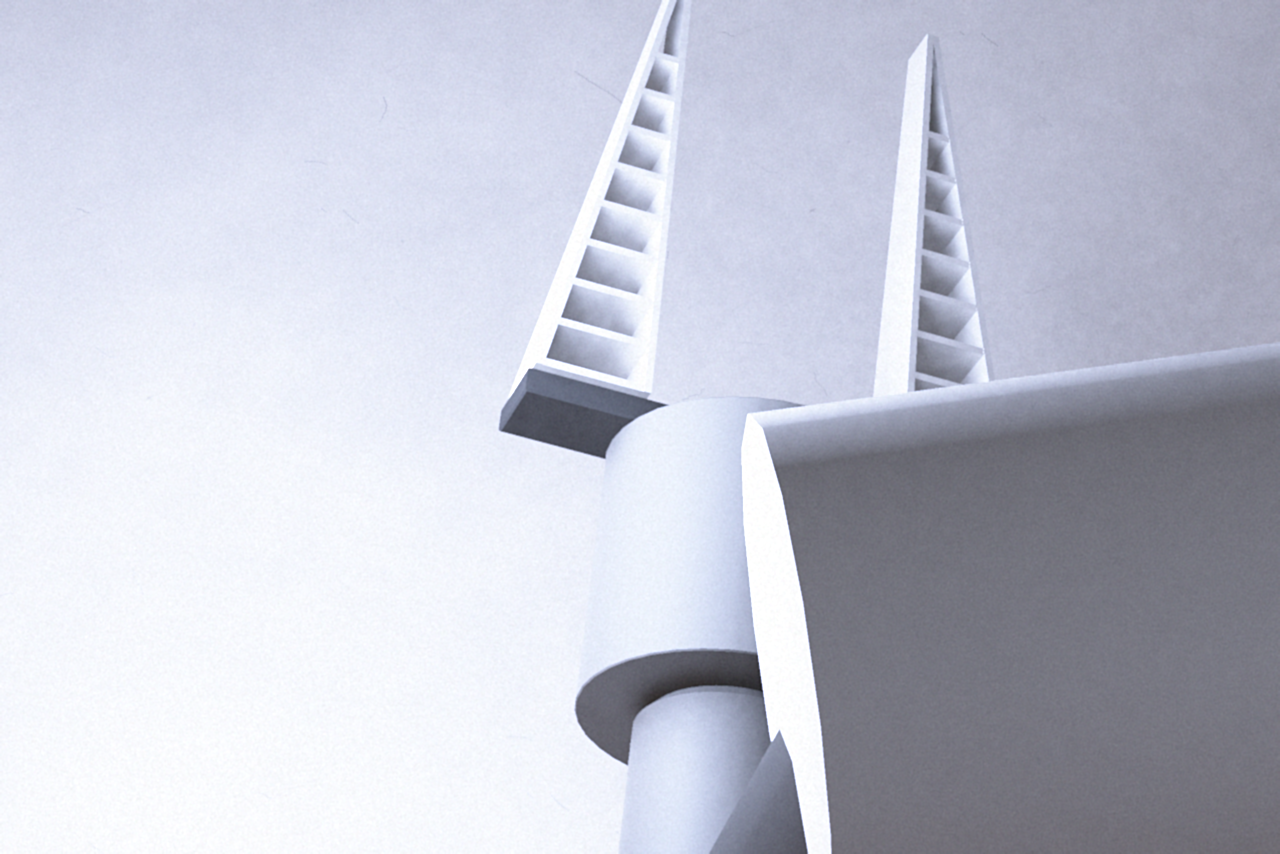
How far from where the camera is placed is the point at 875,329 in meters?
1.04

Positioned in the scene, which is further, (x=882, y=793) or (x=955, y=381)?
(x=955, y=381)

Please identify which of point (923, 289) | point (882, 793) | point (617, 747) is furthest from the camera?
point (923, 289)

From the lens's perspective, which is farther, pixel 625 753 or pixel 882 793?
pixel 625 753

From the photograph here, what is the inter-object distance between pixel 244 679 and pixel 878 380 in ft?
0.71

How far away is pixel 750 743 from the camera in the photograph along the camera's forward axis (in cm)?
77.1

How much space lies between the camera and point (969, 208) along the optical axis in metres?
1.06

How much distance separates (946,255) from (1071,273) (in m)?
0.18

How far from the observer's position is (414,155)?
3.523ft

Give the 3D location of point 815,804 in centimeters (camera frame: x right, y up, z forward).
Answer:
(2.9, -6.3, 63.1)

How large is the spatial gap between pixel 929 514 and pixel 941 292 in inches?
10.15

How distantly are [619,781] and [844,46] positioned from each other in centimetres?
24.3

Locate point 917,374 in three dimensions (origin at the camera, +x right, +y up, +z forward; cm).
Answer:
(6.2, 1.2, 84.0)

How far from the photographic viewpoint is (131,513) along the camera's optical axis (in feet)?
3.33

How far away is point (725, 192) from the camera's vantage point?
1.07m

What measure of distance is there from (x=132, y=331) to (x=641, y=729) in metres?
0.31

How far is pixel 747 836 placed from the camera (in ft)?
2.20

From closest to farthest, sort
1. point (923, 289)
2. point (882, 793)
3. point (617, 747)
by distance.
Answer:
1. point (882, 793)
2. point (617, 747)
3. point (923, 289)

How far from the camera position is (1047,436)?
0.63 meters

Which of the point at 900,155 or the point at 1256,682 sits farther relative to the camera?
the point at 900,155

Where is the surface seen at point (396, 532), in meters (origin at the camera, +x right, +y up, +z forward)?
(-0.065, -0.028, 1.010)

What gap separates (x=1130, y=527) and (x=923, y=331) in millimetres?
252

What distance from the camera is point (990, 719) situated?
0.61 meters
